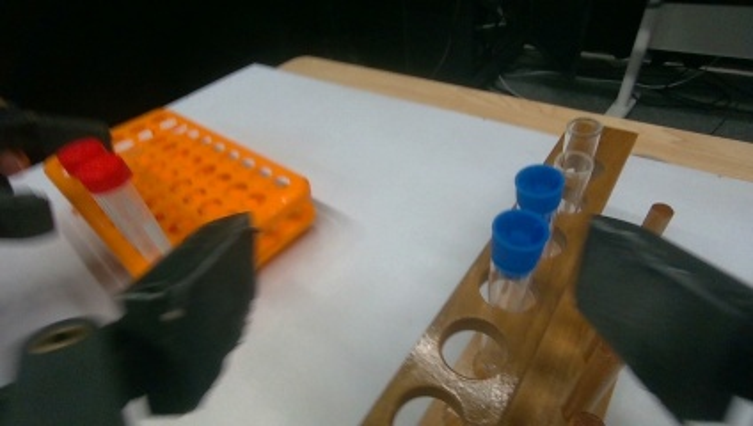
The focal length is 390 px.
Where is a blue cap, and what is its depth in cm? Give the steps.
Location: (519, 226)
Opposite edges: (520, 210), (520, 276)
Size in pixels = 276 - 210 = 66 px
True size ≈ 2.0 cm
Distance from the camera = focal length × true size / size in pixels = 390 × 2.0 / 66 = 11.8 cm
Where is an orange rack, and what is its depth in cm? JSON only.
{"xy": [205, 180], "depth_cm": 29.6}
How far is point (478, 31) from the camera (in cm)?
158.9
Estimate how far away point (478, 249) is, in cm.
27.5
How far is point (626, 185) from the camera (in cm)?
30.6
